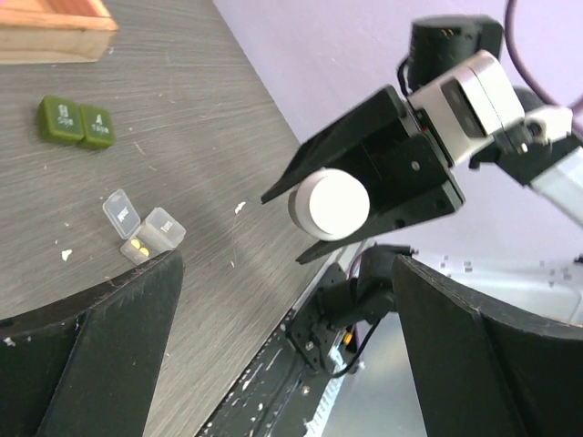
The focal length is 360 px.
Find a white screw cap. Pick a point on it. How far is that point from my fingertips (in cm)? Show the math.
Where the fingertips would meet: pixel (286, 260), depth ~ 14.9 cm
White screw cap: pixel (329, 205), depth ~ 22.5 cm
Forward = object depth - fingertip depth = 22.5 - 14.9 = 7.6 cm
Right of the fingertips ~ 2.6 cm
Down from the fingertips ~ -2.6 cm
Straight-line distance = sqrt(forward**2 + right**2 + down**2) = sqrt(7.6**2 + 2.6**2 + (-2.6)**2) = 8.4 cm
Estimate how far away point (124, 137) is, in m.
0.389
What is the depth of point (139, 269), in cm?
11.9
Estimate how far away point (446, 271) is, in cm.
42.9
